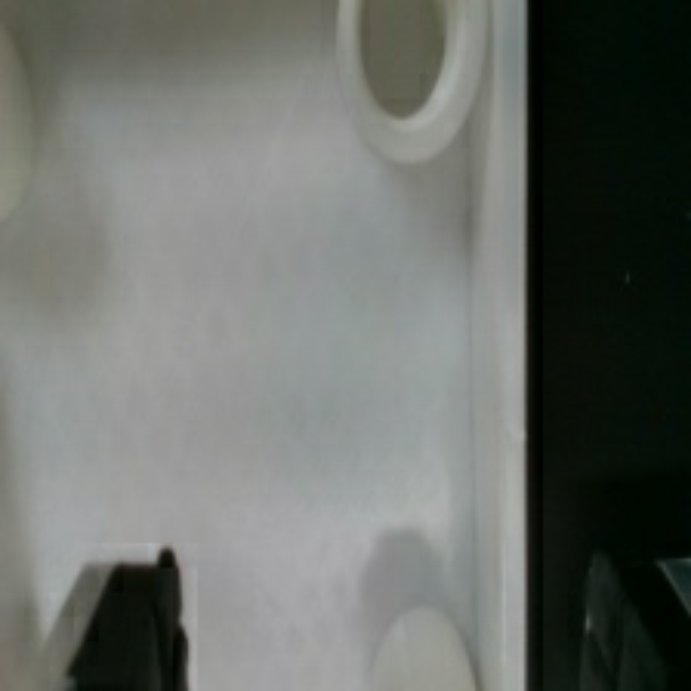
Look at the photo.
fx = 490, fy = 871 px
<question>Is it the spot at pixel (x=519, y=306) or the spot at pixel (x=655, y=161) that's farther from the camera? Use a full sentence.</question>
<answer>Of the pair the spot at pixel (x=519, y=306) and the spot at pixel (x=655, y=161), the one farther out is the spot at pixel (x=655, y=161).</answer>
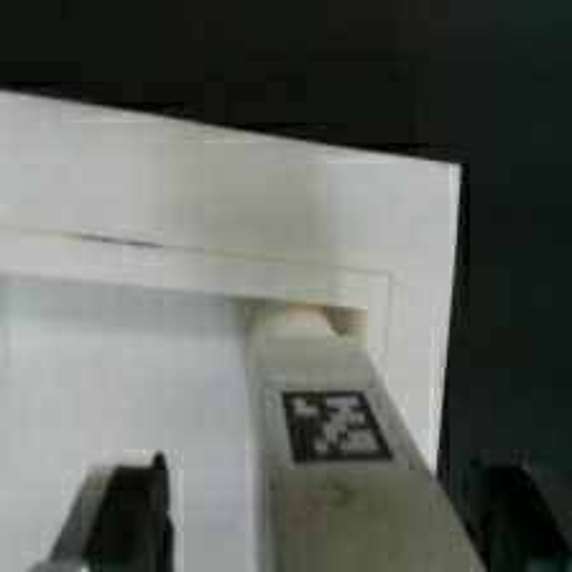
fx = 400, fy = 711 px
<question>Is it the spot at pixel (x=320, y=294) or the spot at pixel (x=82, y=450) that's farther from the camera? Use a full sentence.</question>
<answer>Of the pair the spot at pixel (x=320, y=294) and the spot at pixel (x=82, y=450), the one farther out is the spot at pixel (x=82, y=450).</answer>
